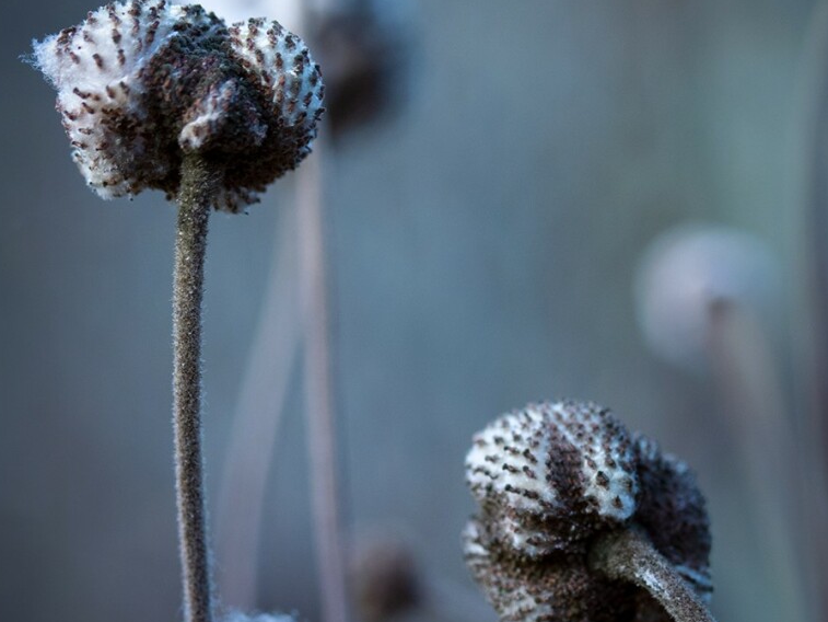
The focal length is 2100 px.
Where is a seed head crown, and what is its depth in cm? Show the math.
Pixel: (181, 99)
Edges: (36, 66), (318, 115)
Size in the image = sqrt((318 - 36)^2 + (115 - 66)^2) = 286 px
Real size: about 1.5 cm
Distance from the camera = focal length * real size / size in the image = 2100 * 1.5 / 286 = 11.0 cm
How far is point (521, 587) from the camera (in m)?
0.118
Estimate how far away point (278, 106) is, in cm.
11.0
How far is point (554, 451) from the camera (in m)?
0.115
